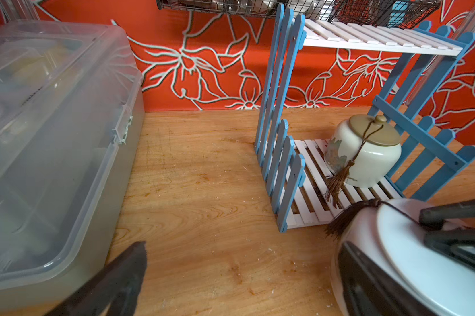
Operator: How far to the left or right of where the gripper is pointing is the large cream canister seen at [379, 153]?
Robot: 26.2 centimeters to the right
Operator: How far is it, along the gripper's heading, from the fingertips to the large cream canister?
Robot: 25.2 centimeters
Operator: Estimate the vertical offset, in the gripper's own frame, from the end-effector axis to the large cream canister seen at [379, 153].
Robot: 9.5 centimeters down
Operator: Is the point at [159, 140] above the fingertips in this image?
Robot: yes
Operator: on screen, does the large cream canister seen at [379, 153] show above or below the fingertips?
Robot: above
